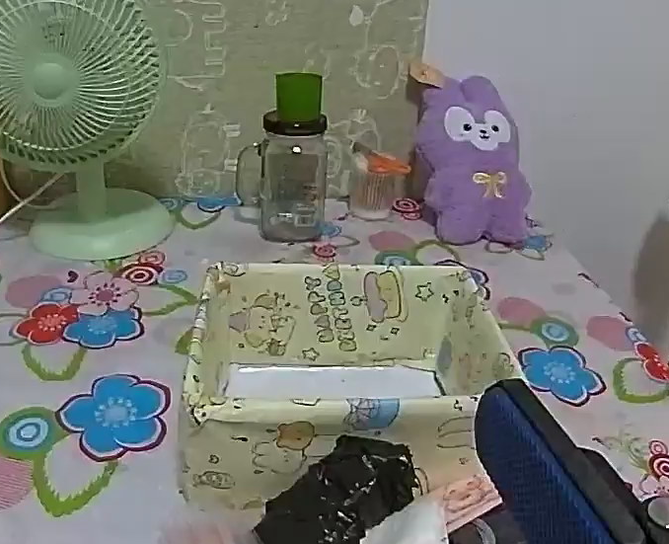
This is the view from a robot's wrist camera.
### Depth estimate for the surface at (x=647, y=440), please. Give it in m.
0.428 m from the camera.

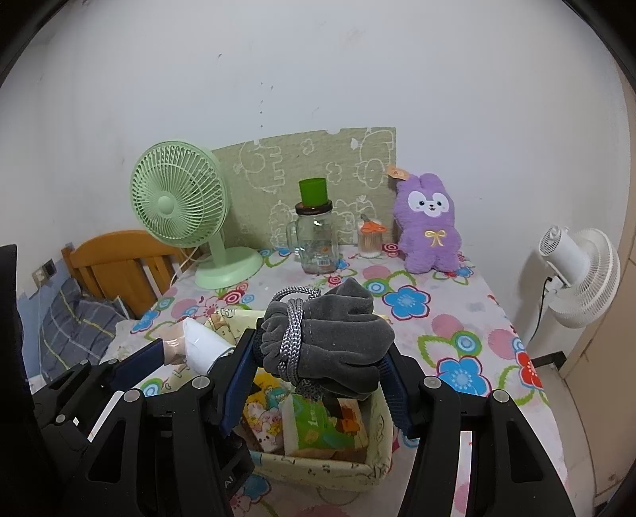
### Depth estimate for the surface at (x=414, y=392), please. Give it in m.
0.070 m from the camera.

